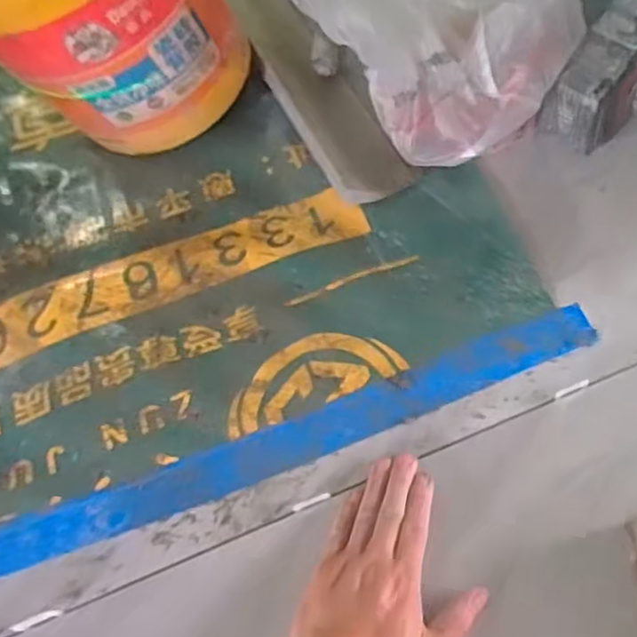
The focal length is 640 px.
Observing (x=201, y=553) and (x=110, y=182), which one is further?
(x=110, y=182)

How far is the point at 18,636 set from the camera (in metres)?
0.536

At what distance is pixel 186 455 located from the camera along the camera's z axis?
0.583 metres

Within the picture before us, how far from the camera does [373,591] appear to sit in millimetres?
458

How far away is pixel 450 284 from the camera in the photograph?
592 millimetres

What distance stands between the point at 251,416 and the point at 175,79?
33.6 centimetres

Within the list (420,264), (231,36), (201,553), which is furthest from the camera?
(231,36)

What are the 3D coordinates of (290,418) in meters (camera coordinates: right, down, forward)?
(-0.019, 0.088, 0.575)

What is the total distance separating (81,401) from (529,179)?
0.471m

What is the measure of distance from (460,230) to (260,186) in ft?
0.725

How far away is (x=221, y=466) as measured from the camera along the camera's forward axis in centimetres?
57.3

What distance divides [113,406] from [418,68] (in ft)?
1.341

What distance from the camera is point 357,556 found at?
483 millimetres

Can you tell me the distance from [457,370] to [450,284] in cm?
8.4

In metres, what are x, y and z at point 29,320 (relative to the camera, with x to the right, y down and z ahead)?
(-0.261, 0.003, 0.676)

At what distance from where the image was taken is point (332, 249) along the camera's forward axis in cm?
64.8

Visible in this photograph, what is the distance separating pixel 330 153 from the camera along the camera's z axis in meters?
0.667

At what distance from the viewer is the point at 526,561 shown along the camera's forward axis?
19.07 inches

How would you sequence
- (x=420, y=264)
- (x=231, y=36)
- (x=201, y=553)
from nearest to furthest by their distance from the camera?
(x=201, y=553) → (x=420, y=264) → (x=231, y=36)

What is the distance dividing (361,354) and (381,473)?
0.375 ft

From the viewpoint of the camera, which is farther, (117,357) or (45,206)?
(45,206)

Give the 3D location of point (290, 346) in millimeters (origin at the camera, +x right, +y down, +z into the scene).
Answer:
(-19, 27, 607)

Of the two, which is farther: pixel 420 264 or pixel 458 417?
pixel 420 264
